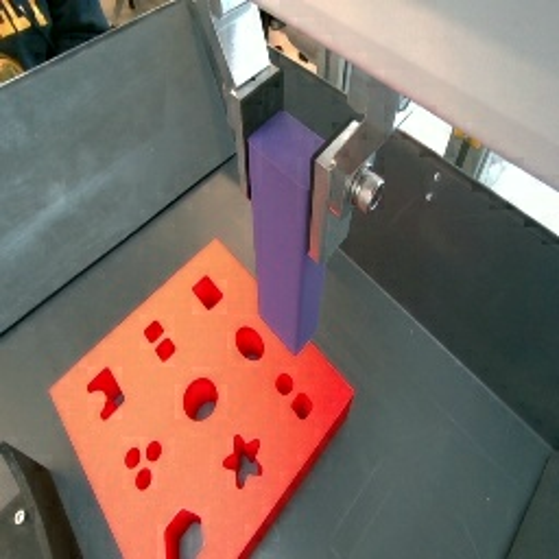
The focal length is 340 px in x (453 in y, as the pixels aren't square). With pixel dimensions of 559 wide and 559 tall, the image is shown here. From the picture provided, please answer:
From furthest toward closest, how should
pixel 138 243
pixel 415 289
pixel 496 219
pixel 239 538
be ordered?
pixel 138 243, pixel 415 289, pixel 496 219, pixel 239 538

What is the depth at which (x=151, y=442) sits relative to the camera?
12.99 inches

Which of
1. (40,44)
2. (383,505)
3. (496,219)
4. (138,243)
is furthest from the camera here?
(40,44)

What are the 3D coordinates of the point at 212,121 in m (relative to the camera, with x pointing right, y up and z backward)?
(-0.103, 0.202, -0.578)

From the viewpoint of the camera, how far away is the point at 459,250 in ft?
1.18

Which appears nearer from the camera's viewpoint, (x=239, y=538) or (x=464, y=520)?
(x=239, y=538)

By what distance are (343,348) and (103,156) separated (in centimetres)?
40.2

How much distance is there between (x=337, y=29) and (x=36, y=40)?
84.3 centimetres

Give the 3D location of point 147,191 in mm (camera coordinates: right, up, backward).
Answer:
(-196, 103, -528)

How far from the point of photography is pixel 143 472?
1.049ft

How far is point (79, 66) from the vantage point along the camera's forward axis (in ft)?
1.61

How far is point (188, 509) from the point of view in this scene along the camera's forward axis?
0.30m

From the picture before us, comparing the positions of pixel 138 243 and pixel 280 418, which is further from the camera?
pixel 138 243

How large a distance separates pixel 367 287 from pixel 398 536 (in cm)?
22.6

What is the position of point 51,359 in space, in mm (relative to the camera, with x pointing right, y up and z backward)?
(-282, -76, -429)

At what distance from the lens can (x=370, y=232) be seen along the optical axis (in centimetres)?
44.6

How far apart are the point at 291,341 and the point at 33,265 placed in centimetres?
43.3

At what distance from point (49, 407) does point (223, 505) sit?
9.65 inches

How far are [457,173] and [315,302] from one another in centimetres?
23.4

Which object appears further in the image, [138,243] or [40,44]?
[40,44]

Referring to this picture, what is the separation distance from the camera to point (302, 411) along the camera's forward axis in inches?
14.26

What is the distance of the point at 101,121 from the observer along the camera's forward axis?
1.643ft

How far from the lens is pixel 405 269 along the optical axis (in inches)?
16.71
